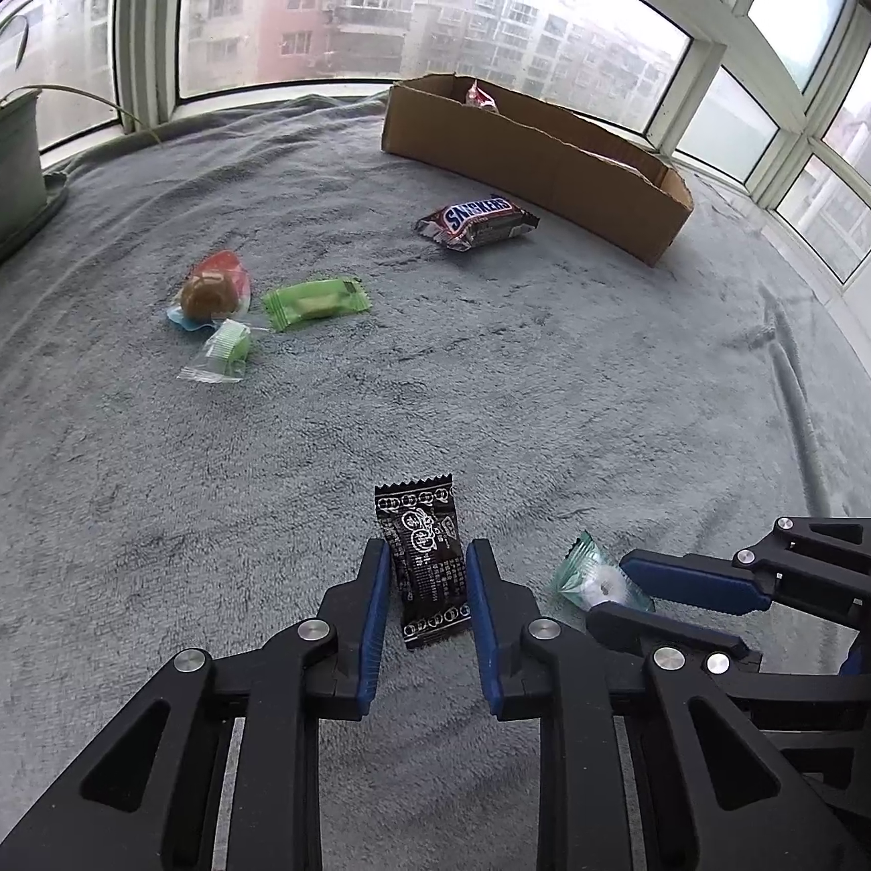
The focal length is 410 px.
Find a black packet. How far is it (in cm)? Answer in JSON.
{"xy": [427, 570], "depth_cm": 11.6}
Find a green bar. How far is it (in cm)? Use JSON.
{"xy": [316, 303], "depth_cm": 16.9}
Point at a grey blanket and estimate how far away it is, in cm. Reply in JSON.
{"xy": [503, 374], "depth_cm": 17.5}
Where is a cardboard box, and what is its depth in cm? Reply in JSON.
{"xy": [537, 167], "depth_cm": 24.5}
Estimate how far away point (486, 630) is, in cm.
7.9
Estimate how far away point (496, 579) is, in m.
0.10
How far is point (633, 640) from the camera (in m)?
0.11
